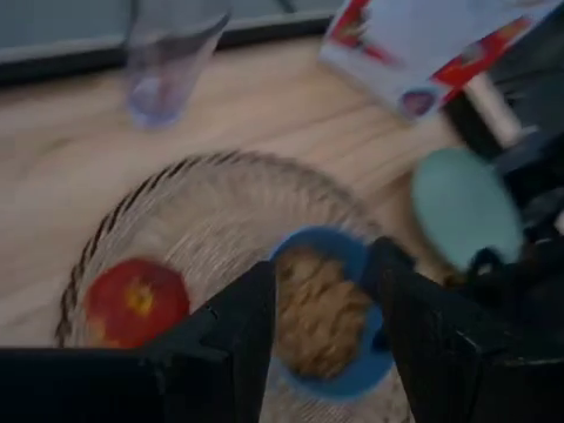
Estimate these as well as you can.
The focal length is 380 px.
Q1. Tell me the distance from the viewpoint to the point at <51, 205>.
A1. The point at <51, 205> sits about 33.9 cm away.

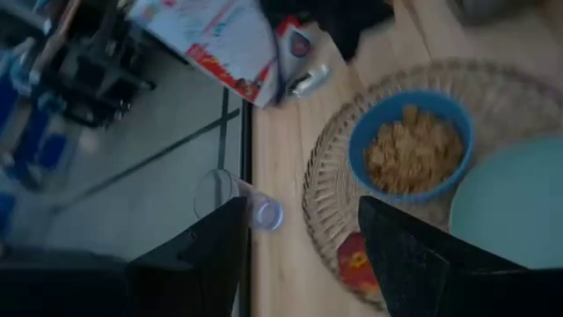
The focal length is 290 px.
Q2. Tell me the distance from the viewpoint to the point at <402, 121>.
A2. The point at <402, 121> sits about 40.2 cm away.

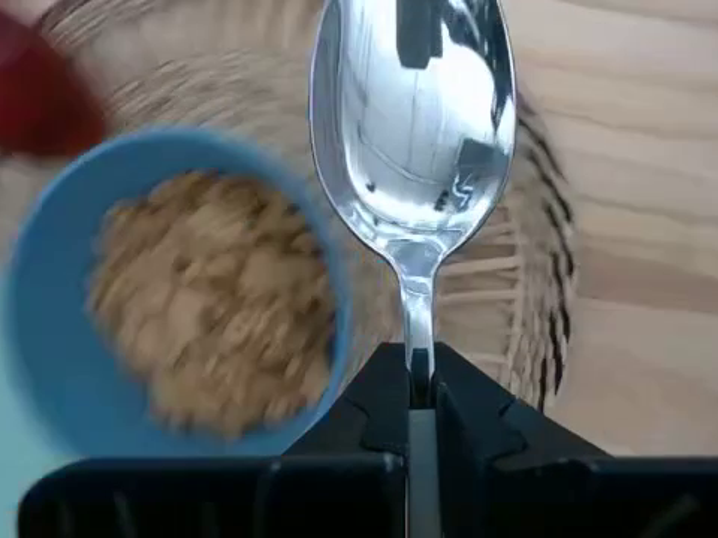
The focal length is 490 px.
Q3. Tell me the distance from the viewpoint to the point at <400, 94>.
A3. The point at <400, 94> sits about 11.2 cm away.

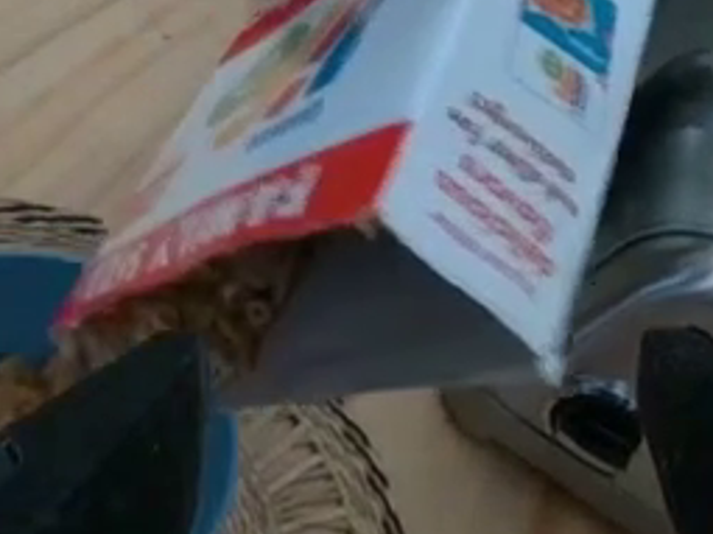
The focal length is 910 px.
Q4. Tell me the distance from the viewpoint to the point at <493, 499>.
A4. The point at <493, 499> sits about 50.0 cm away.

